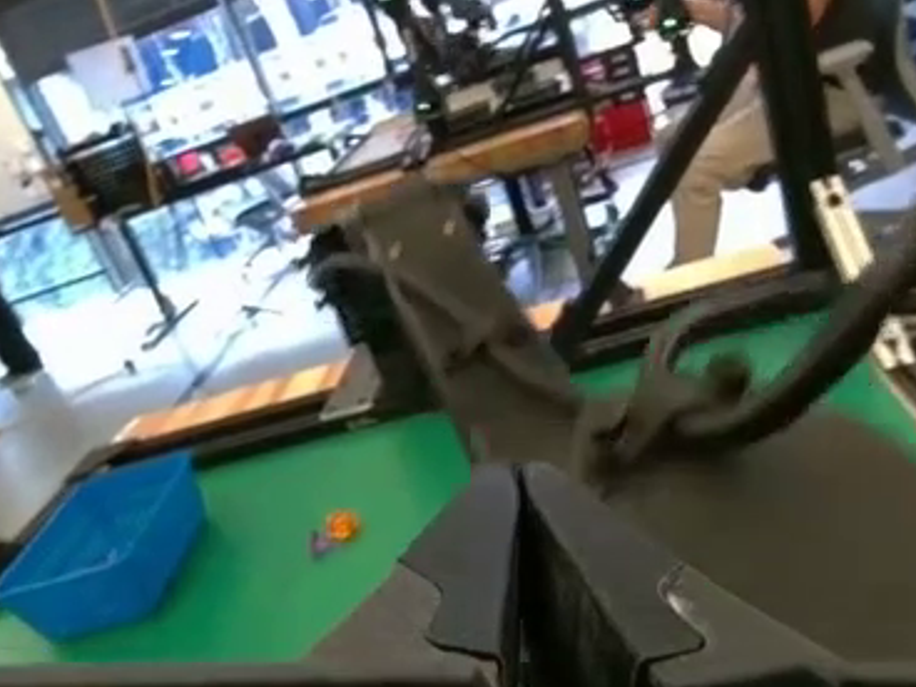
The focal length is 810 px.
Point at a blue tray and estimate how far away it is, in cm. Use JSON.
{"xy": [85, 581], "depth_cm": 55.6}
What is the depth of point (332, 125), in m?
3.940
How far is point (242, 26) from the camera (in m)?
3.883
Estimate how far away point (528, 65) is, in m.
2.172
